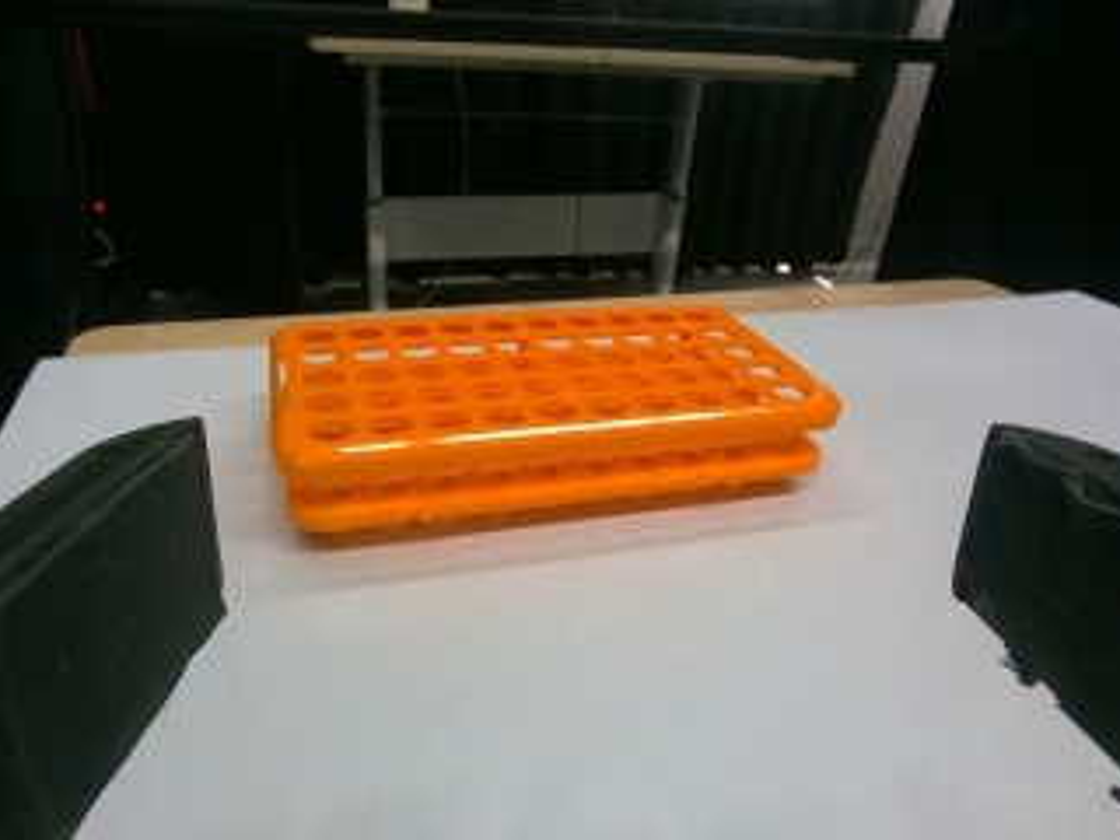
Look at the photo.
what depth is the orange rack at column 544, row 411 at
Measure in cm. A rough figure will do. Seen from the camera, the orange rack at column 544, row 411 lies at a depth of 32 centimeters.
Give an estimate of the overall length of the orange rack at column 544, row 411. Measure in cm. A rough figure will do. The estimated length of the orange rack at column 544, row 411 is 24 centimeters.
